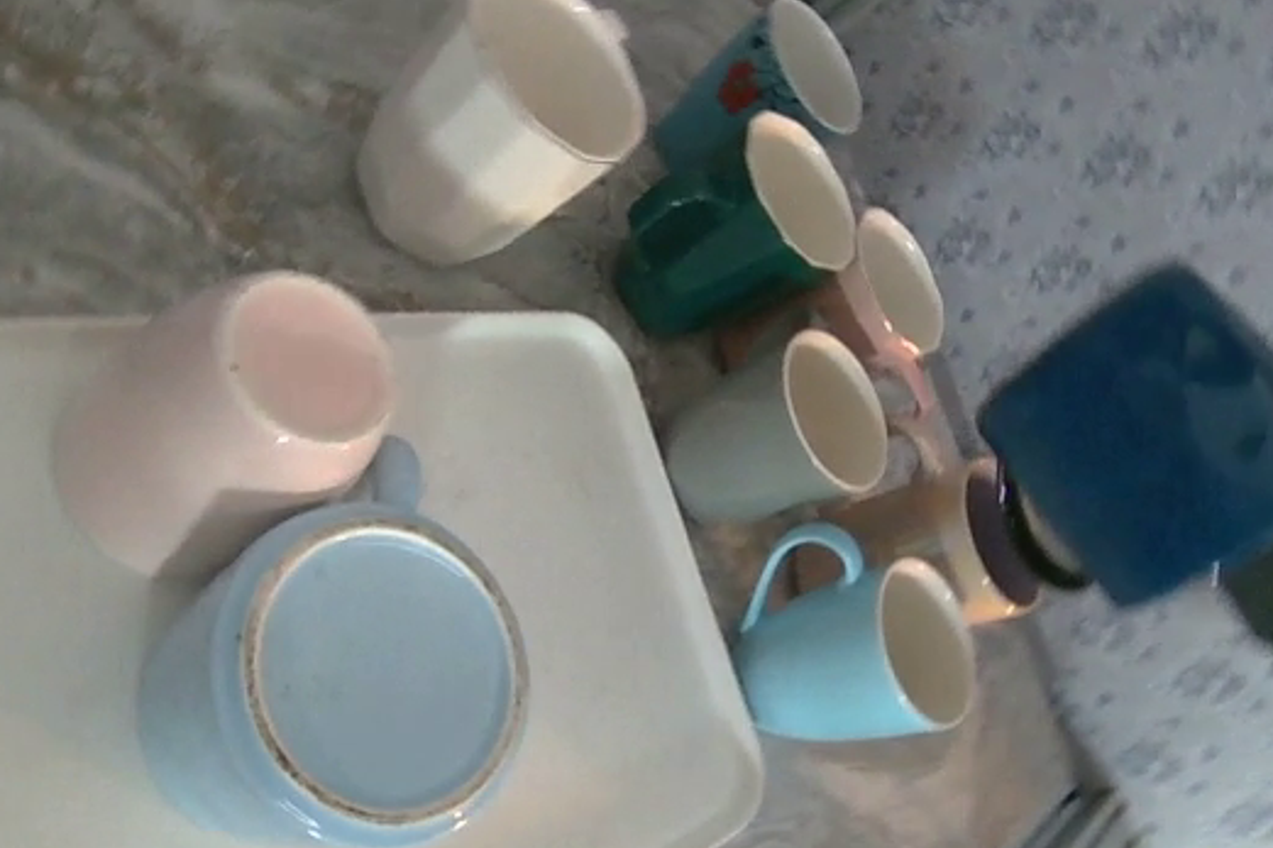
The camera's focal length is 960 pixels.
Query: Image question: is the pale pink mug at <243, 409> up or down from the light blue mug at <866, 656>?
Result: up
Query: Is the light blue mug at <866, 656> slimmer than 7cm?
Result: No
Query: Going by the photo, to move the dark blue mug at <1164, 441> to where the pale pink mug at <243, 409> is, would you go right or left?
Result: left
Query: Is the light blue mug at <866, 656> positioned on the right or on the left of the dark blue mug at <1164, 441>, as seen in the image?
Result: left
Query: With the pale pink mug at <243, 409> as the destination, does the light blue mug at <866, 656> travel closer to the camera or farther from the camera?
Result: closer
Query: Tell me: is the light blue mug at <866, 656> closer to or farther from the camera than the dark blue mug at <1164, 441>?
Result: farther
Query: Does the pale pink mug at <243, 409> measure wider than 10cm?
Result: No
Query: In image coordinates, must the dark blue mug at <1164, 441> move up or down to reach the light blue mug at <866, 656>?
Result: down
